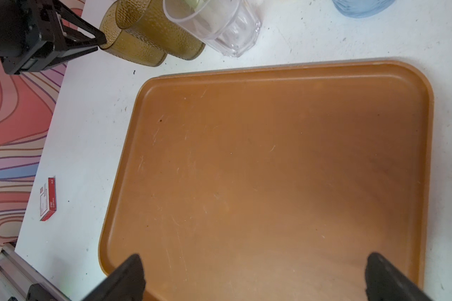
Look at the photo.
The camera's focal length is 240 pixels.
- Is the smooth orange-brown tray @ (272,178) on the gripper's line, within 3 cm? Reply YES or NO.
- NO.
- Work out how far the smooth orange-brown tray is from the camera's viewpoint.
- 24.0 cm.
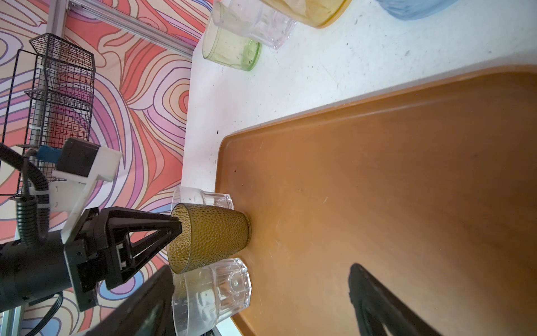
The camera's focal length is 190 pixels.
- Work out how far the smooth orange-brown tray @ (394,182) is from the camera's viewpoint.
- 13.6 cm.
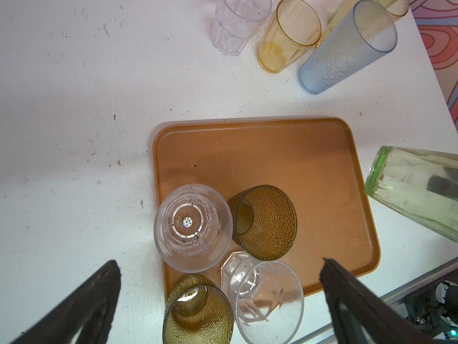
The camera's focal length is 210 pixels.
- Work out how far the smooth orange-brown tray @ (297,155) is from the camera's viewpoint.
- 37.9 cm.
